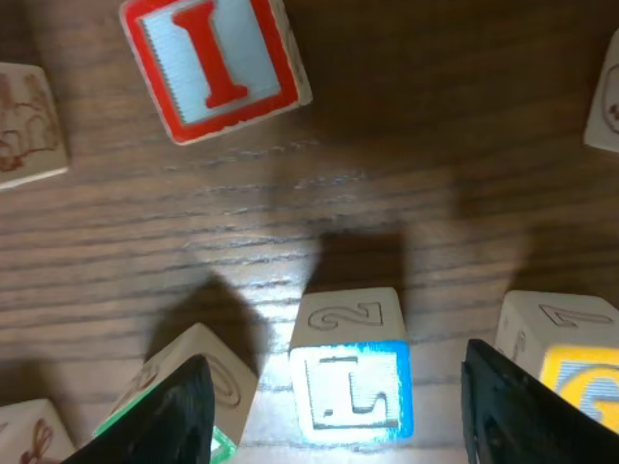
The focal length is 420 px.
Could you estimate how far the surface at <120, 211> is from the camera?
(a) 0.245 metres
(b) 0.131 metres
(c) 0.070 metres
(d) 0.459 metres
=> b
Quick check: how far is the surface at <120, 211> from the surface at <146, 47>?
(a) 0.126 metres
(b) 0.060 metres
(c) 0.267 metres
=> b
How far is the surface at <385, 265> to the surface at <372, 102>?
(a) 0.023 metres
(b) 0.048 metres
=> b
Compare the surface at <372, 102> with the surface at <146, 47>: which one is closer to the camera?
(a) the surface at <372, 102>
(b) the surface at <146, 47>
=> b
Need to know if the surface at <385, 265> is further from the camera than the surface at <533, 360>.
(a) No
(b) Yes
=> b
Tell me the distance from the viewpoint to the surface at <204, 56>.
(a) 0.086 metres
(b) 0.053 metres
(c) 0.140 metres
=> a
